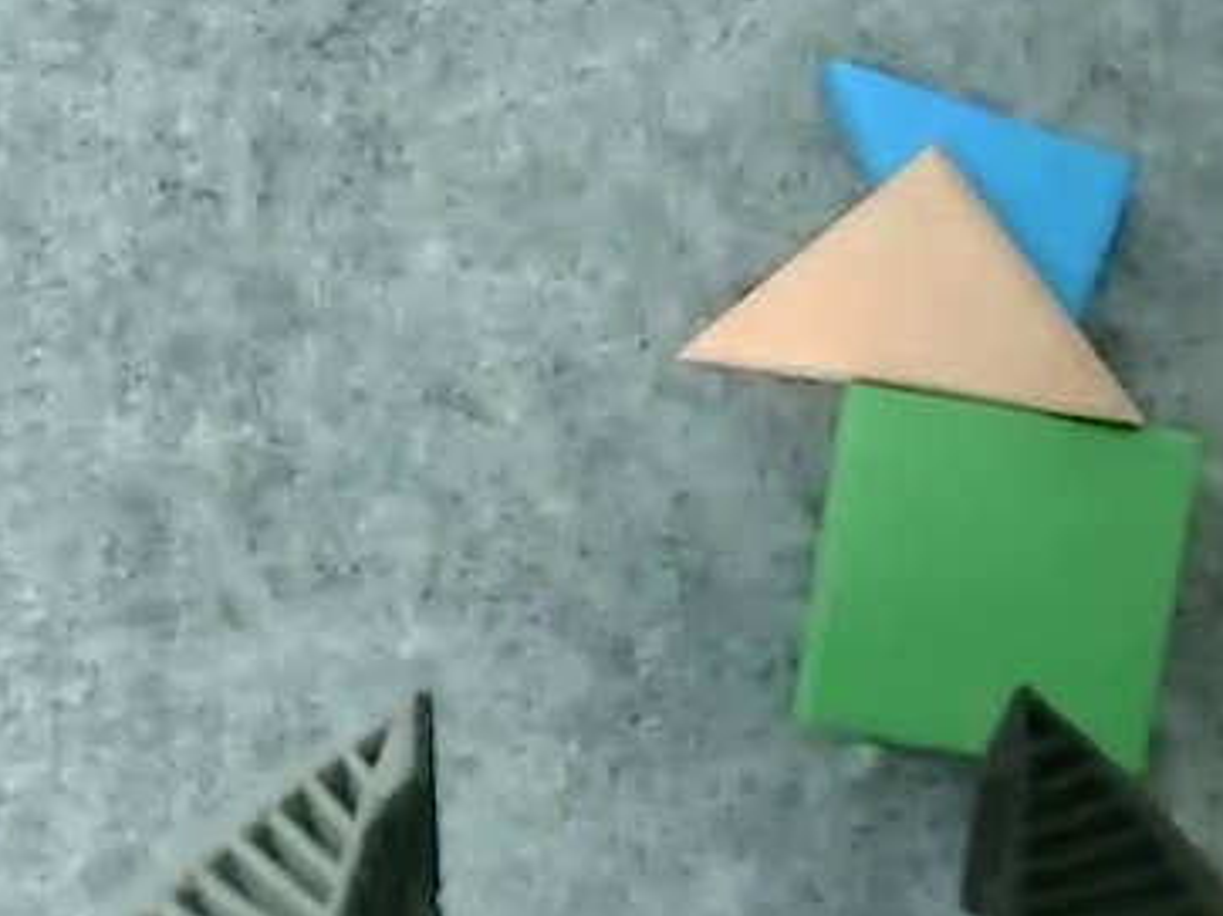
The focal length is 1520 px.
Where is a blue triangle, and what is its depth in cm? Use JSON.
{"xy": [1055, 187], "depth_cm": 14.6}
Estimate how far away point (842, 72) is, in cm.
14.8
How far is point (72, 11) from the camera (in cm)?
16.2
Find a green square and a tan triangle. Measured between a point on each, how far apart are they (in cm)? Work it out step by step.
Green square: pixel (1001, 542), depth ≈ 13.8 cm
Tan triangle: pixel (913, 295), depth ≈ 13.9 cm
Offset in the image plane ≈ 2.4 cm
Depth offset = 13.9 - 13.8 = 0.1 cm
Straight-line distance = √(offset in the image plane² + depth offset²) = √(2.4² + 0.1²) = 2.4 cm
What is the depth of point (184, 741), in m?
0.15
